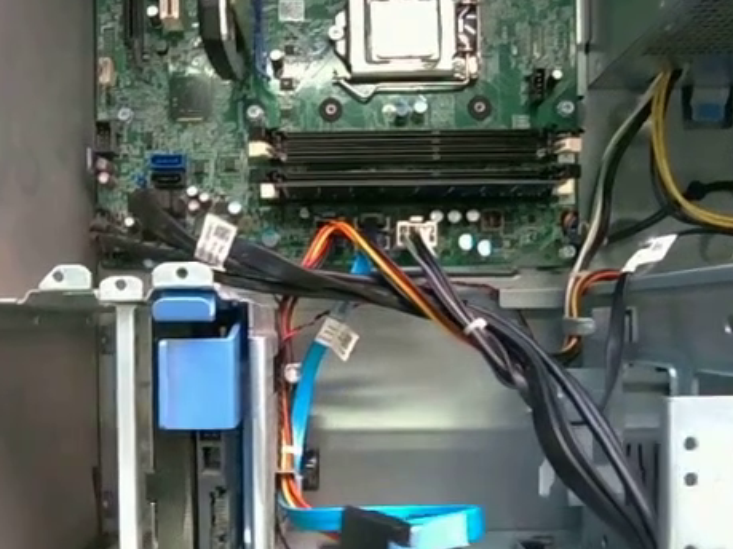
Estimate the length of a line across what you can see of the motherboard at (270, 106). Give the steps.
Actual size ≈ 24.3 cm
Endpoints: (98, 106), (577, 106)
Size in pixels = 577 − 98 = 479 px
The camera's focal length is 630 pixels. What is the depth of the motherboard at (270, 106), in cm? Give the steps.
Depth = focal length × actual size ÷ size in pixels = 630 × 24.3 ÷ 479 = 32.0 cm
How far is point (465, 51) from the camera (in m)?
0.316
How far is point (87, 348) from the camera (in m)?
0.322
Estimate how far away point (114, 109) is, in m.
0.322
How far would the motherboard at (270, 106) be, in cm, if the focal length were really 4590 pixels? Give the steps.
Depth = focal length × actual size ÷ size in pixels = 4590 × 24.3 ÷ 479 = 232.9 cm
